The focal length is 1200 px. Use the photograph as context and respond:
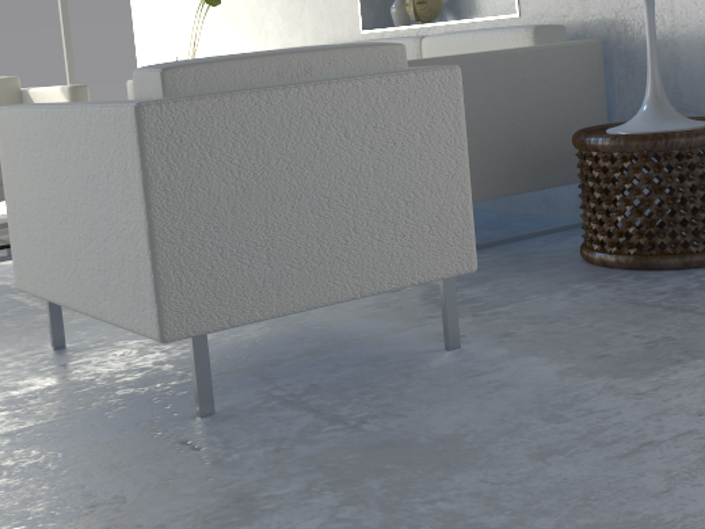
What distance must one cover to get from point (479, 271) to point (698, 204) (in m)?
0.60

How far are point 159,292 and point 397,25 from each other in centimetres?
293

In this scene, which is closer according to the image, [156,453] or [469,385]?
[156,453]

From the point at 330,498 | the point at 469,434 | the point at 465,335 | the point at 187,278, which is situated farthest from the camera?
the point at 465,335

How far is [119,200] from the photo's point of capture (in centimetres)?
221

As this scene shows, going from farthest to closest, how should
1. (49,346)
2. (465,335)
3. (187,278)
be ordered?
(49,346), (465,335), (187,278)

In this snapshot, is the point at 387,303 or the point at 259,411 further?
the point at 387,303

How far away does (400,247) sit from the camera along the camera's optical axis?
8.04 ft

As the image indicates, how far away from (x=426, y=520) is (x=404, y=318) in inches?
47.5

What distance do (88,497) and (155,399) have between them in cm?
51

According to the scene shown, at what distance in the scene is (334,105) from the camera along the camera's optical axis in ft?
7.62

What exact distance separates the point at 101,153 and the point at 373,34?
9.02 ft

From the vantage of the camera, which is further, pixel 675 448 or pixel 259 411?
pixel 259 411

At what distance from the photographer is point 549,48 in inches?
146

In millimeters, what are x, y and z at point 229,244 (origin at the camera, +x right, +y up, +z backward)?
(-227, 36, -2222)

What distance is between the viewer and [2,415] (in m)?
2.36

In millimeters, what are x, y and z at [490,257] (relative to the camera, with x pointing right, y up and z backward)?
(397, 24, -3558)

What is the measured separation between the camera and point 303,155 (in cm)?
229

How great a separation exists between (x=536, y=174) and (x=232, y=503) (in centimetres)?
214

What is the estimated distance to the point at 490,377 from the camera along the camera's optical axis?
236 cm

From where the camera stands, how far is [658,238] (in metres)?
3.18

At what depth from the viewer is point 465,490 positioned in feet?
5.93

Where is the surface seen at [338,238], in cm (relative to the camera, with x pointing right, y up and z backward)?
(-3, 5, -236)
